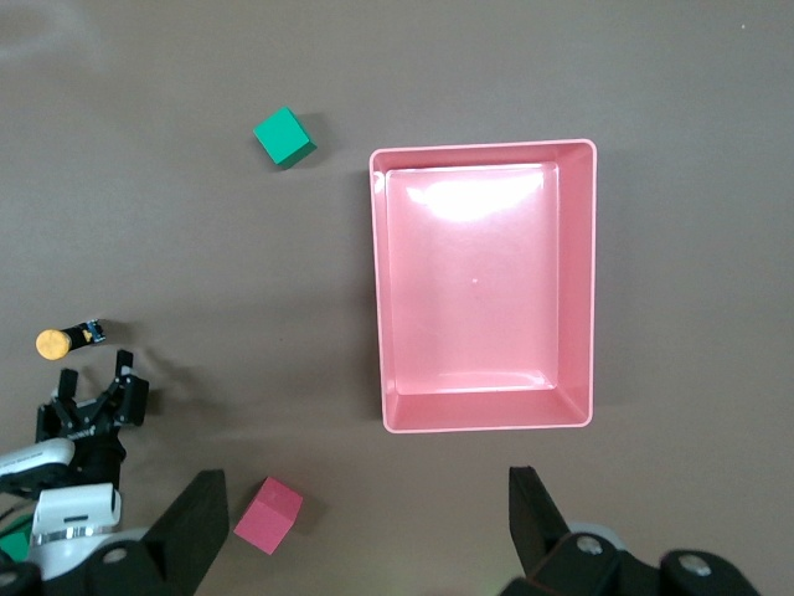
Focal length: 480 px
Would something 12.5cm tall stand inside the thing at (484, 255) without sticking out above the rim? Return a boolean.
False

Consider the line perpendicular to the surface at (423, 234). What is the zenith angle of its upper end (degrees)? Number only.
0

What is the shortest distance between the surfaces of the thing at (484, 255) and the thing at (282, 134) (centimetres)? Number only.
7.4

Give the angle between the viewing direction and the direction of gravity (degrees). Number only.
10

